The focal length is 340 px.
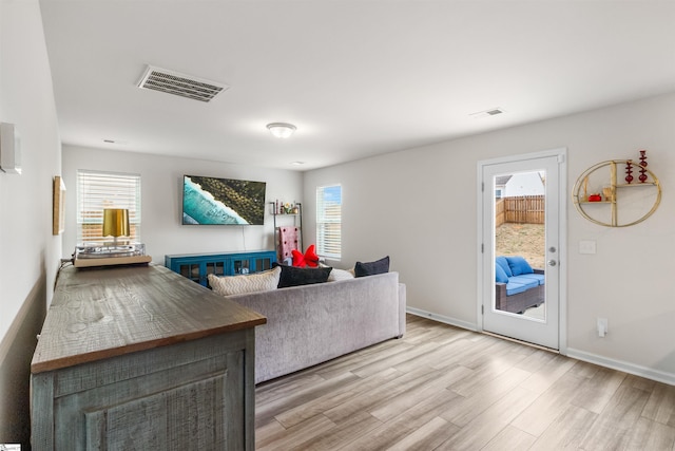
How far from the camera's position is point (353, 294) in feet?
10.9

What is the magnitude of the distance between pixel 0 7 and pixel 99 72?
1.84 m

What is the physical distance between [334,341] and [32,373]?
2666 mm

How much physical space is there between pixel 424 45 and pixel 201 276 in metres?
4.63

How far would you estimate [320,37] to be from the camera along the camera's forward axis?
2.00 meters

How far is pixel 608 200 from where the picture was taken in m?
3.07

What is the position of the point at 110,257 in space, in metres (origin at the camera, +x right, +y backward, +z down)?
(-1.64, -2.43, 0.23)

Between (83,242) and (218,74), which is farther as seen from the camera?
(83,242)

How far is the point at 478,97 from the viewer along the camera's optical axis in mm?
2904

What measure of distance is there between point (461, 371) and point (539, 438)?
0.93 metres

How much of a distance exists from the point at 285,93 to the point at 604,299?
11.4 ft

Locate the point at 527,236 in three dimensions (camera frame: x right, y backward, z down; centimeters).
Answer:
(210, -371, 12)

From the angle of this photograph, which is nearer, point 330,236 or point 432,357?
point 432,357

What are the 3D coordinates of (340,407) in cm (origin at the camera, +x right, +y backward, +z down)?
(2, -240, 130)

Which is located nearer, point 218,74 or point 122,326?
point 122,326

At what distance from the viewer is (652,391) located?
2.67m

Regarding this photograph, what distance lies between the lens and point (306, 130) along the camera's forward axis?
3959mm

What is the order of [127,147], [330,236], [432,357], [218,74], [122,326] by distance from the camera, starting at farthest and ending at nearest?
[330,236] → [127,147] → [432,357] → [218,74] → [122,326]

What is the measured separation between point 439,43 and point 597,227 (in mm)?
2441

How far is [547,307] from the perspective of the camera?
3.54 metres

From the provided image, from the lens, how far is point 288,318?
2846mm

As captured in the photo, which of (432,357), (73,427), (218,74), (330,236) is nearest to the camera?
(73,427)

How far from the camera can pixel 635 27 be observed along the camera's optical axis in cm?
190
